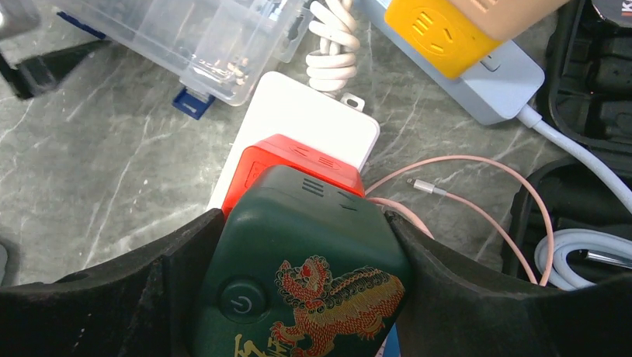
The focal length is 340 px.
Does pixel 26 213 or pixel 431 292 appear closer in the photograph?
pixel 431 292

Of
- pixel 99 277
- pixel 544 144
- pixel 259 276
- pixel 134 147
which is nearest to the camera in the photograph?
pixel 99 277

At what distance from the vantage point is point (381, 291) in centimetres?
9.7

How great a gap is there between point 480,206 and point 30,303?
26.5 cm

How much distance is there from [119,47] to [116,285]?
0.312 metres

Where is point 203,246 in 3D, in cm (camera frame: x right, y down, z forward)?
(-4.0, 2.4, 11.8)

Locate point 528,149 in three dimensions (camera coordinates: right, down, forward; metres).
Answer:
(0.159, -0.022, 0.249)

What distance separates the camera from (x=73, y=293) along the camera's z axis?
0.187ft

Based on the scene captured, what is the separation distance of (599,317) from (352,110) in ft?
0.608

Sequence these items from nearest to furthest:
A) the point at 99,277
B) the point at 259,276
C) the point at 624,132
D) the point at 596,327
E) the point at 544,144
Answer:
the point at 596,327, the point at 99,277, the point at 259,276, the point at 624,132, the point at 544,144

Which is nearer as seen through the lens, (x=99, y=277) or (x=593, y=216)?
(x=99, y=277)

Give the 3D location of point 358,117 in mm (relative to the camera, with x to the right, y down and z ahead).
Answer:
(27, -39, 214)

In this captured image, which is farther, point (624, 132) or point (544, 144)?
point (544, 144)

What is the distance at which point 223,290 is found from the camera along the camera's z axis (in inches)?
3.82

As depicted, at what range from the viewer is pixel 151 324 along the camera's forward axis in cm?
8.3

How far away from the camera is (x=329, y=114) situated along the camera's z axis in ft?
0.707

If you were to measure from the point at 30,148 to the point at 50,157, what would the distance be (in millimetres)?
25

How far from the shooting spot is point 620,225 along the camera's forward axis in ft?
0.716

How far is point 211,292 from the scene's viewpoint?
0.098 m

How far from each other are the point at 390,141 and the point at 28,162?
1.126 ft

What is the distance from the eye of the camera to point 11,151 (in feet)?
1.072

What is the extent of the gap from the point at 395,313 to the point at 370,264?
0.018 metres

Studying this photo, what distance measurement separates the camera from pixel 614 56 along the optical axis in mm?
221
